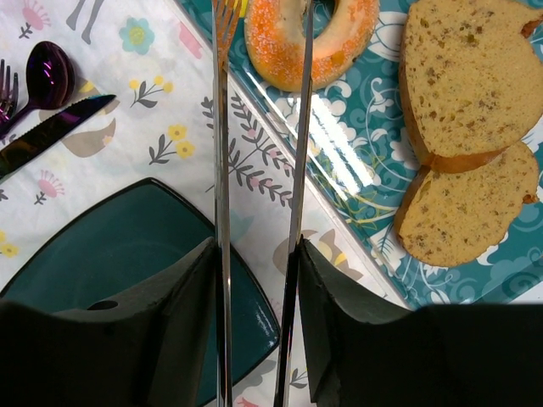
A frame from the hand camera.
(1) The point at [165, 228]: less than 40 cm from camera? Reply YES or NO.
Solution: YES
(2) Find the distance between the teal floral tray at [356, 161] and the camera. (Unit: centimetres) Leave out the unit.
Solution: 26.2
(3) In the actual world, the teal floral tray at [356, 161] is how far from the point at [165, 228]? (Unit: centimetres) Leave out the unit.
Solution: 15.7
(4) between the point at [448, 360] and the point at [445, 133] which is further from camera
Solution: point at [445, 133]
